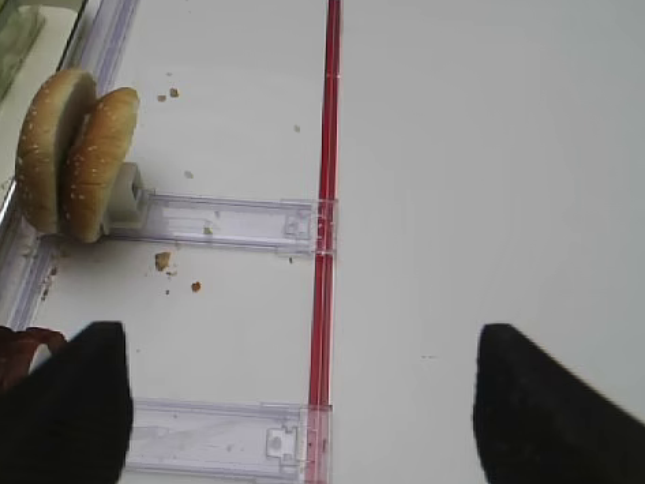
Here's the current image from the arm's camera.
Give the depth of the surface at (x=180, y=222) relative to the camera. Report lengths in mm.
Answer:
408
Camera-wise, the table located at (x=520, y=156) or the surface at (x=33, y=319), which is closer?
Answer:
surface at (x=33, y=319)
Looking at this photo, what's the depth of the surface at (x=627, y=428) (mm)?
Answer:
86
Say the depth of the surface at (x=51, y=169). Report lengths in mm.
Answer:
327
Report the depth value at the surface at (x=2, y=256). Report lengths in mm.
Answer:
383
Which of these two is further from the camera: the surface at (x=0, y=416), the surface at (x=355, y=12)?
Answer:
surface at (x=355, y=12)
how far between the surface at (x=180, y=222) and the table located at (x=520, y=156)
Report lengths in mm.
Answer:
232
